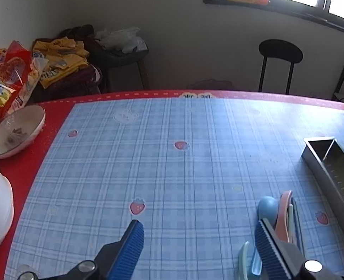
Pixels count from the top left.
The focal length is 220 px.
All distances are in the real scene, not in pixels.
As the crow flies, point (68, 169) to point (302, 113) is sixty-one centimetres.
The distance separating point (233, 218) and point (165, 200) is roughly twelve centimetres.
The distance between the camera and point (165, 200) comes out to thirty-six centimetres.
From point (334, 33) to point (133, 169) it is one hundred forty-nine centimetres.
